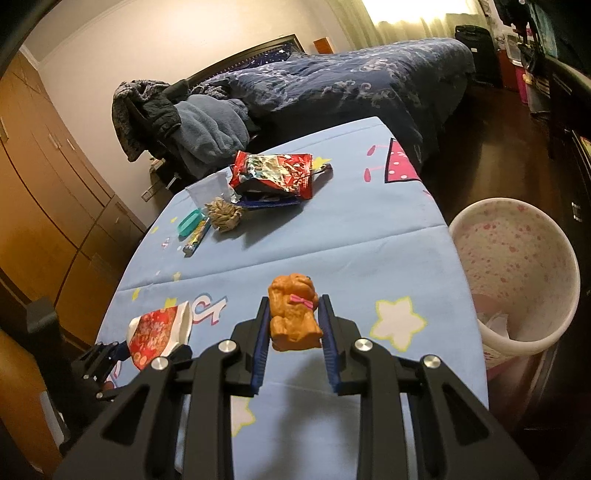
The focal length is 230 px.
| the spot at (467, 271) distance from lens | 322mm |
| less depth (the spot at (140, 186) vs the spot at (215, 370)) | The spot at (215, 370) |
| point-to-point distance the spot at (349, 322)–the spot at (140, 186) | 2376mm |
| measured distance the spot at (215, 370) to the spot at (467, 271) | 425mm |
